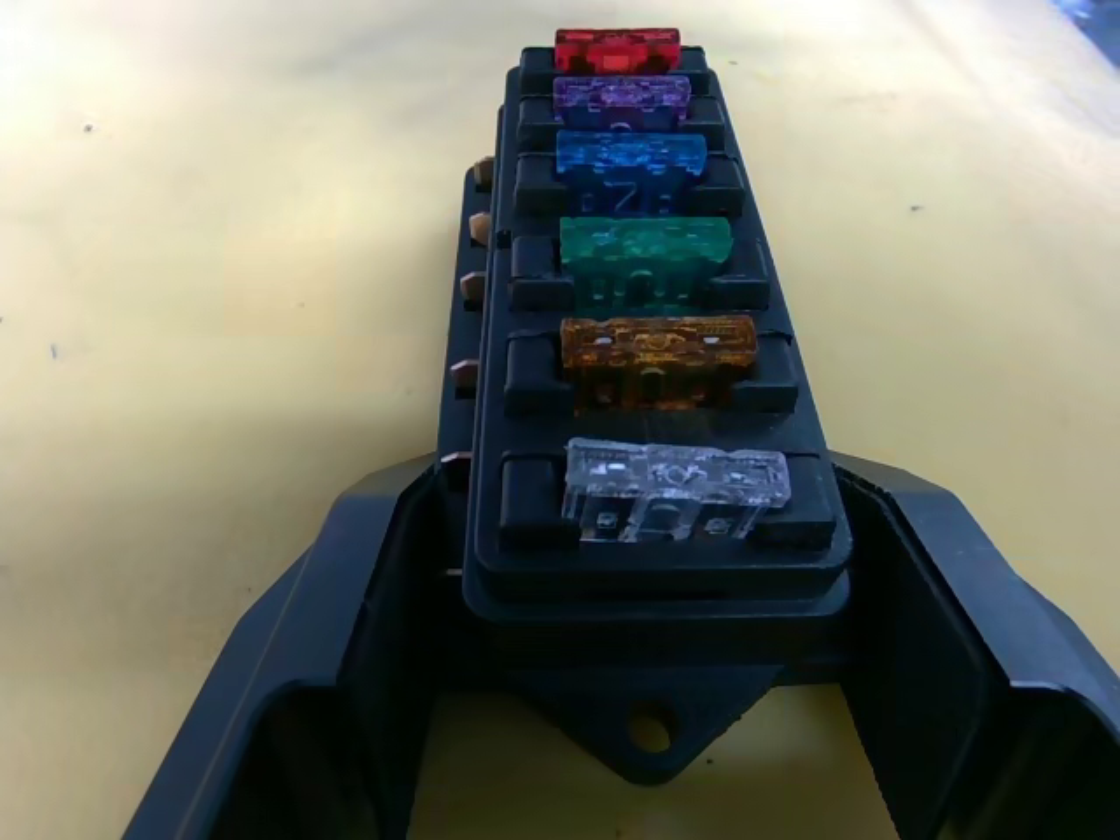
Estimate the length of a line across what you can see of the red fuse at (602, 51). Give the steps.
True size ≈ 2.2 cm
Endpoints: (555, 51), (679, 51)
Size in pixels = 679 − 555 = 124 px
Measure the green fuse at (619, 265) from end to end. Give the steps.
True size ≈ 2.0 cm
Endpoints: (564, 265), (721, 265)
Size in pixels = 721 − 564 = 157 px
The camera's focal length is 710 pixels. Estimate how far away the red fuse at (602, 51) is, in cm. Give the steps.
Depth = focal length × true size / size in pixels = 710 × 2.2 / 124 = 12.6 cm
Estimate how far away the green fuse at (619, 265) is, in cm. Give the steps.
Depth = focal length × true size / size in pixels = 710 × 2.0 / 157 = 9.0 cm
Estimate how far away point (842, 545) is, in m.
0.069
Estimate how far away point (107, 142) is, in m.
0.149
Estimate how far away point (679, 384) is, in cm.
7.9
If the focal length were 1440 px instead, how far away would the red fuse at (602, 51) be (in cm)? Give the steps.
Depth = focal length × true size / size in pixels = 1440 × 2.2 / 124 = 25.5 cm
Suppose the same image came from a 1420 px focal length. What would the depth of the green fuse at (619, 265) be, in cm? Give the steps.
Depth = focal length × true size / size in pixels = 1420 × 2.0 / 157 = 18.1 cm
